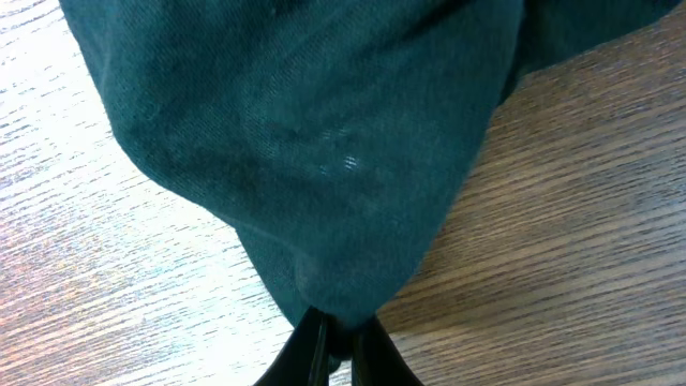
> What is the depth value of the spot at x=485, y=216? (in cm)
About 9.2 centimetres.
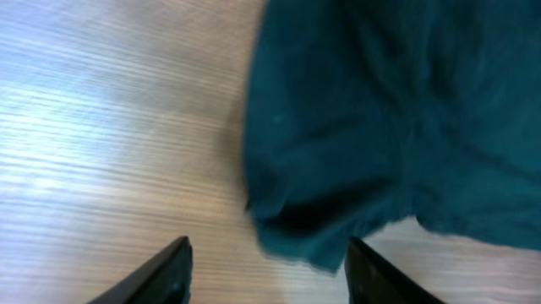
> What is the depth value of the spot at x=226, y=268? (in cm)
About 23.8 centimetres.
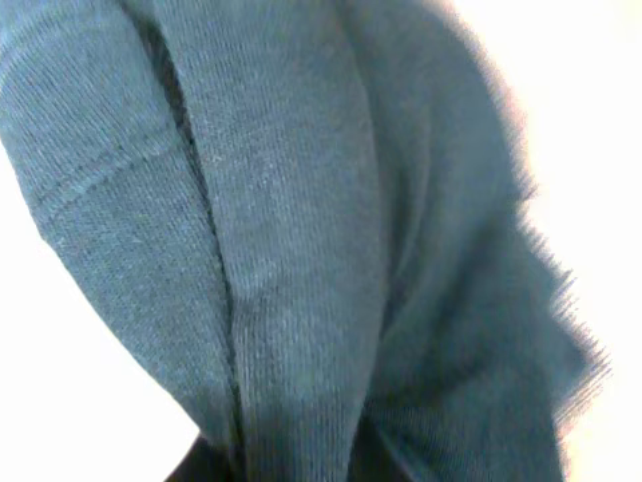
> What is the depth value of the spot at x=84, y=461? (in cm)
About 15.1 centimetres.
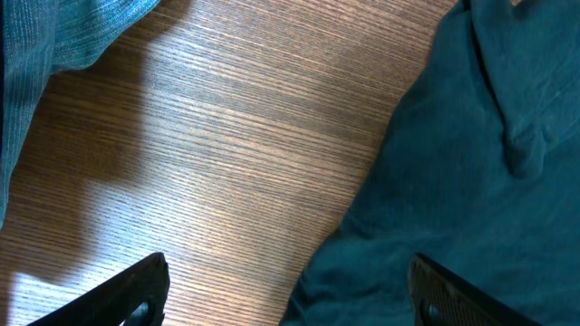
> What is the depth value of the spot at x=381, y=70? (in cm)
About 15.1 centimetres.
